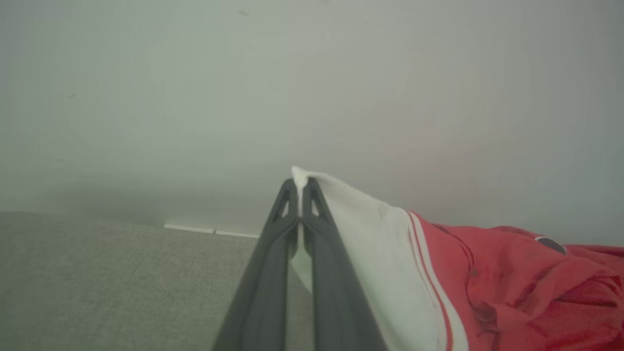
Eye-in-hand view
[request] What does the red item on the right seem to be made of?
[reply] It seems to be made of soft fabric.
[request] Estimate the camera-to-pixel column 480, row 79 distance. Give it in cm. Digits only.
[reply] 25.7
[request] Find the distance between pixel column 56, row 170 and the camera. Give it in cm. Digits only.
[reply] 36.7
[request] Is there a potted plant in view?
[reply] No, there isn't.
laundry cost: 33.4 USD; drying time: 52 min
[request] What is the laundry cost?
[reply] 33.4 USD
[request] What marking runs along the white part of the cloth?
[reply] Thin red striping runs along it near where it meets the red part.
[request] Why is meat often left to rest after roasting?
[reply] Resting helps the meat hold on to its juices when it is cut.
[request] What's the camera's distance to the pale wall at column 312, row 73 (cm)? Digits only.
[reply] 26.8
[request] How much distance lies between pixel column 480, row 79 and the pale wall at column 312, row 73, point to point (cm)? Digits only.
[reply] 18.7
